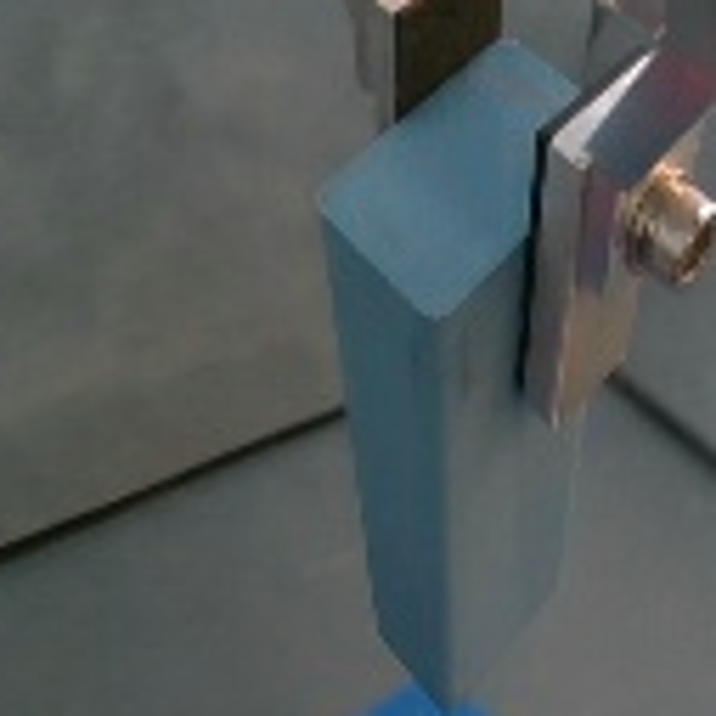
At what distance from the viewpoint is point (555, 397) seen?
0.130 meters

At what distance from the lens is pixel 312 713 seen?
0.348m

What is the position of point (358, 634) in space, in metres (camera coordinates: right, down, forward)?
(0.000, 0.091, 0.384)

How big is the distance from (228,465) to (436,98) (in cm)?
32.6

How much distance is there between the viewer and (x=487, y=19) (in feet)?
0.466

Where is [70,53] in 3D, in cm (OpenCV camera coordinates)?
(-12.7, -10.1, 41.7)

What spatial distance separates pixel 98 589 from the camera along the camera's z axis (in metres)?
0.371

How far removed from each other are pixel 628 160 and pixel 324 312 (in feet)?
1.289

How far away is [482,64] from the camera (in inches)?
5.56

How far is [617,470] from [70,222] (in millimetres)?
324

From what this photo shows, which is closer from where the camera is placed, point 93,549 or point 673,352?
point 93,549

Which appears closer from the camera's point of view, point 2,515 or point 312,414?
point 2,515

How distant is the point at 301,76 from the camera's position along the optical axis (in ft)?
1.657

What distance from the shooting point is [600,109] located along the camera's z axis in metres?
0.112

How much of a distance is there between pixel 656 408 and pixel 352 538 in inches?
10.27

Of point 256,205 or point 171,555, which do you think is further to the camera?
point 256,205

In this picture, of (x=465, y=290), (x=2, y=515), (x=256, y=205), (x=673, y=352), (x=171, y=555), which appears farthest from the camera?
(x=673, y=352)

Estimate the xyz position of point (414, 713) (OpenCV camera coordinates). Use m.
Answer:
(0.019, 0.090, 0.290)

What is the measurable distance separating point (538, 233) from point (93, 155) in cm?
33.4

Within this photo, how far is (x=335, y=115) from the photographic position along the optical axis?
518mm

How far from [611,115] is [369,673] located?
11.53 inches

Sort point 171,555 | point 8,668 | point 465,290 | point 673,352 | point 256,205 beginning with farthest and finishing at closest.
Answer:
point 673,352 → point 256,205 → point 171,555 → point 8,668 → point 465,290

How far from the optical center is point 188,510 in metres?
0.417
